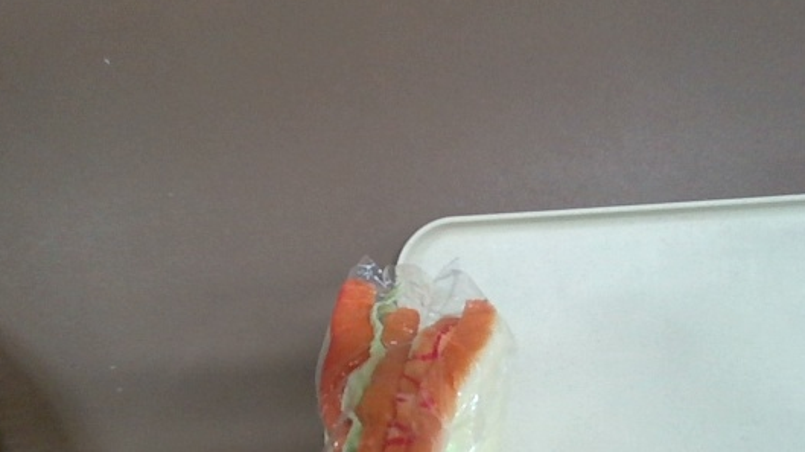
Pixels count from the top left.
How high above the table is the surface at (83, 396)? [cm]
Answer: about 0.0 centimetres
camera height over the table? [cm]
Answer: about 33.6 centimetres
